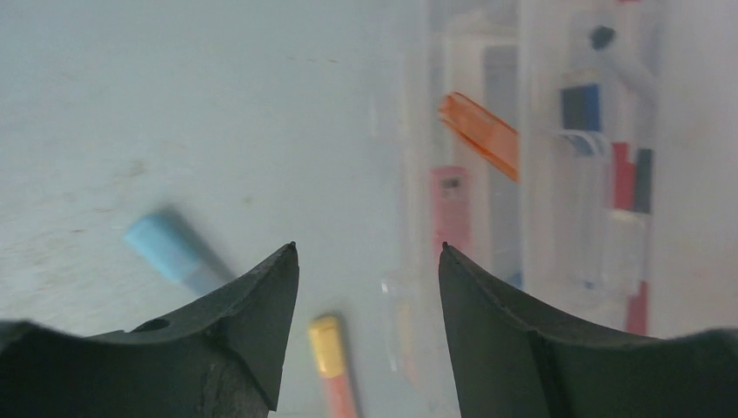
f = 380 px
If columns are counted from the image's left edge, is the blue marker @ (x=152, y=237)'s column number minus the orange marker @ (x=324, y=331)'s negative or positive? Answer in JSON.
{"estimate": "negative"}
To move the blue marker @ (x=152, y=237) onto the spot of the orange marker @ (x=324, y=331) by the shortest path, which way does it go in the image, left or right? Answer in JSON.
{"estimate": "right"}
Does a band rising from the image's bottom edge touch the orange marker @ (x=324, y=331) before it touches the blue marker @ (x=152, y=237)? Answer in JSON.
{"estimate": "yes"}
